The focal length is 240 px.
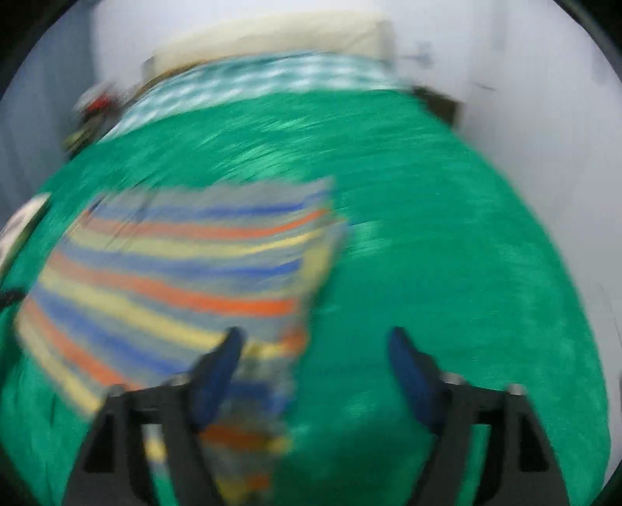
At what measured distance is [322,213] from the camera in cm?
21.5

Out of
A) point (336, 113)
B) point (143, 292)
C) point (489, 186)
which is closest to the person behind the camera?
point (143, 292)

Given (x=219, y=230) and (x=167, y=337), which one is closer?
(x=167, y=337)

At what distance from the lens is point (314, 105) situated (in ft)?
1.781

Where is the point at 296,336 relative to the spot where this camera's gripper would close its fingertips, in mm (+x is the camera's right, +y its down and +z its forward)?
(-13, 8, 18)

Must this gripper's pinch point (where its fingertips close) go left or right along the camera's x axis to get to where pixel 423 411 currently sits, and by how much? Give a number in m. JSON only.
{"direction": "right", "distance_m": 0.036}

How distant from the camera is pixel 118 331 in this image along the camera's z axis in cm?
14.4

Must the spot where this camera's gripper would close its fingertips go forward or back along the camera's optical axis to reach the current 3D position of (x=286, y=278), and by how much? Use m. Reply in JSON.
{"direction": "forward", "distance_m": 0.041}

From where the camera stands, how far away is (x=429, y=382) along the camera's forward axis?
6.8 cm

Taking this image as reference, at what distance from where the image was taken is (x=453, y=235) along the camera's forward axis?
20.0 centimetres

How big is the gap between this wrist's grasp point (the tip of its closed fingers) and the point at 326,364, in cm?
2.7

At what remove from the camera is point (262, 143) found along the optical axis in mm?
356

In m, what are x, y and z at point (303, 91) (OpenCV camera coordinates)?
(-0.044, -0.644, 0.723)

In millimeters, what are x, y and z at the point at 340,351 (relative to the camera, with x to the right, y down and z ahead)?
(16, 54, 144)

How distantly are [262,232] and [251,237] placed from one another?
11 mm

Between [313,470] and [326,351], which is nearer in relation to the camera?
[313,470]

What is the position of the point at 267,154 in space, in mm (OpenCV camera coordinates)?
(-70, -162, 323)

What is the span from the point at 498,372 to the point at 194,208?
0.318 m

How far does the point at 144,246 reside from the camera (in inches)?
8.08

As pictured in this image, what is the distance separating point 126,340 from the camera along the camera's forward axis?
0.459 ft

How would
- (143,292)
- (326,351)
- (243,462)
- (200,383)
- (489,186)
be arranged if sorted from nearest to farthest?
(200,383) < (243,462) < (326,351) < (143,292) < (489,186)

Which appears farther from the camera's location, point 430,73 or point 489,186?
point 430,73

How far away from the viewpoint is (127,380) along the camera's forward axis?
0.120 metres

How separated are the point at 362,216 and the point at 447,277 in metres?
0.097

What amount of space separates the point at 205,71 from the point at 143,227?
146.8 cm

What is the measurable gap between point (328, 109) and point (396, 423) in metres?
0.620

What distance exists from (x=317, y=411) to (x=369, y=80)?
1.249 m
